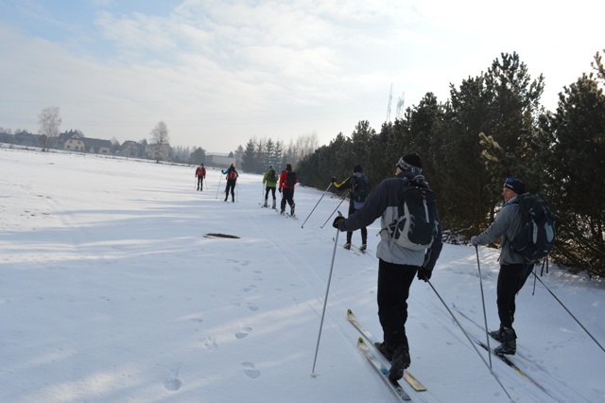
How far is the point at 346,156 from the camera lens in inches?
1253

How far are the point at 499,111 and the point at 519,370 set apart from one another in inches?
341

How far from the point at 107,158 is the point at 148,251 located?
8193cm

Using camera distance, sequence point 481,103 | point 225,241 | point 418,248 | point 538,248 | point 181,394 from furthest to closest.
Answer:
point 481,103 → point 225,241 → point 538,248 → point 418,248 → point 181,394

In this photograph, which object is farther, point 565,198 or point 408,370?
point 565,198

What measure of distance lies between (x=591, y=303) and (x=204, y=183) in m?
30.2

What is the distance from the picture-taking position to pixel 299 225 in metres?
12.2

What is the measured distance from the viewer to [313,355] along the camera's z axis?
363 centimetres

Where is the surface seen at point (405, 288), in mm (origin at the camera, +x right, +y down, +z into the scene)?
(980, 827, 3457)

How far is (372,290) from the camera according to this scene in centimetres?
589

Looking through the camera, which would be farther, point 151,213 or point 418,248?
point 151,213

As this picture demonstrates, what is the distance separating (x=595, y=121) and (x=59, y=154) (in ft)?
256

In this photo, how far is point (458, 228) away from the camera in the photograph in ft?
37.6

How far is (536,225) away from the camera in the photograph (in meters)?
4.01

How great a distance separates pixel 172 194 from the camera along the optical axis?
65.3 ft

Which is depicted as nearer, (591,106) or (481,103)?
(591,106)

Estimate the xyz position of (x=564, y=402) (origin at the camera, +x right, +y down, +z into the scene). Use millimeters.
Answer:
(2492, 1908, 3436)

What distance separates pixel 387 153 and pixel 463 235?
9.67 m

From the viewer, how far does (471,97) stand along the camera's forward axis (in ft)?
36.2

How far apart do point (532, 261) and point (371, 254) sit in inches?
185

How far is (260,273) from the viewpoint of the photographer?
6.20m

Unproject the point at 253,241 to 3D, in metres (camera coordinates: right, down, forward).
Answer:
(-1.20, 0.99, 8.90)

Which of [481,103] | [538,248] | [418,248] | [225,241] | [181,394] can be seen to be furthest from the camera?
[481,103]
